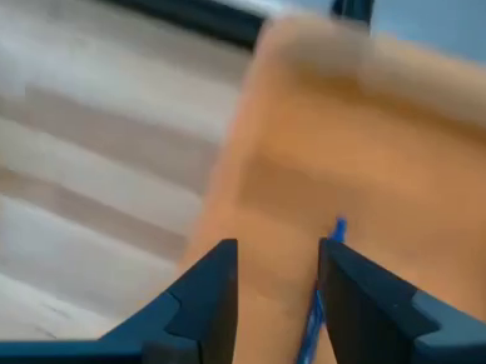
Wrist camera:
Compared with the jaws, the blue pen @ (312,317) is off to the right.
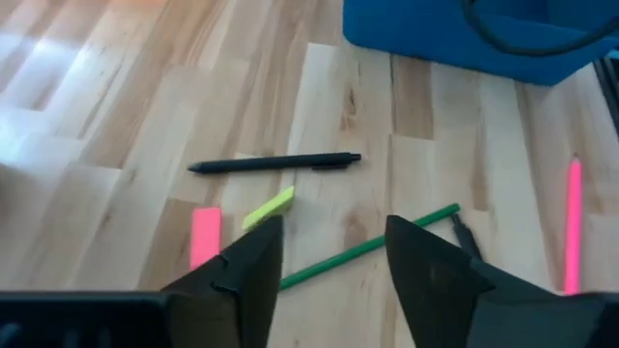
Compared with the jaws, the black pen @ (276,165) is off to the left.
